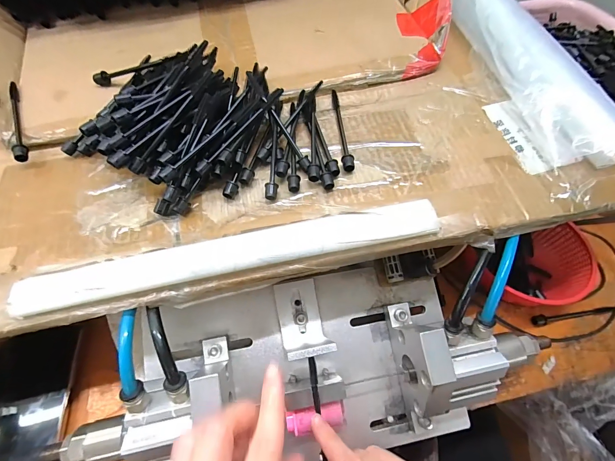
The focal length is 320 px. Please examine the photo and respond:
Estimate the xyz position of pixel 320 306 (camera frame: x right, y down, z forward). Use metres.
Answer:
(0.012, 0.072, 0.296)

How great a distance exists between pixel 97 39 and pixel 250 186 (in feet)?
0.81

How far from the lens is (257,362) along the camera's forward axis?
280mm

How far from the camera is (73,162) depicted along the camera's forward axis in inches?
10.83

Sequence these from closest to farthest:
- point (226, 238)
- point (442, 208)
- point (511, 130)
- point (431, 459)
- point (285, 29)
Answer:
1. point (226, 238)
2. point (442, 208)
3. point (511, 130)
4. point (285, 29)
5. point (431, 459)

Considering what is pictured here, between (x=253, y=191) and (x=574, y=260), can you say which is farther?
(x=574, y=260)

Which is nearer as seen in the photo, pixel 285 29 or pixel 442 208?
pixel 442 208

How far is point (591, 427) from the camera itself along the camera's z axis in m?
0.54

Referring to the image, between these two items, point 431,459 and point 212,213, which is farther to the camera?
point 431,459

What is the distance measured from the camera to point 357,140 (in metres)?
0.28

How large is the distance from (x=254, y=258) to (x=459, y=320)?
0.522 feet

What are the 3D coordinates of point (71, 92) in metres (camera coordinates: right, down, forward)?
(-0.224, -0.131, 0.300)

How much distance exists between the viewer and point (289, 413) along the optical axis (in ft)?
0.83

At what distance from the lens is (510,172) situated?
268 mm

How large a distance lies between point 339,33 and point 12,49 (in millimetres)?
334

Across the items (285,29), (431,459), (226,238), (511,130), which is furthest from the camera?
(431,459)

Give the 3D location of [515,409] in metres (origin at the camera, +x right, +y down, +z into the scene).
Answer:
(0.391, 0.336, 0.595)

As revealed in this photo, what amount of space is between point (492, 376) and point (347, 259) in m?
0.14

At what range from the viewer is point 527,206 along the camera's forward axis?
25.2 cm

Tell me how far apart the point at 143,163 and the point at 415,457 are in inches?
19.40

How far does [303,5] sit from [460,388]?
413 mm

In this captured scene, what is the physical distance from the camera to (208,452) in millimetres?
155

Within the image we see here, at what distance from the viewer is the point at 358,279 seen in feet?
1.01
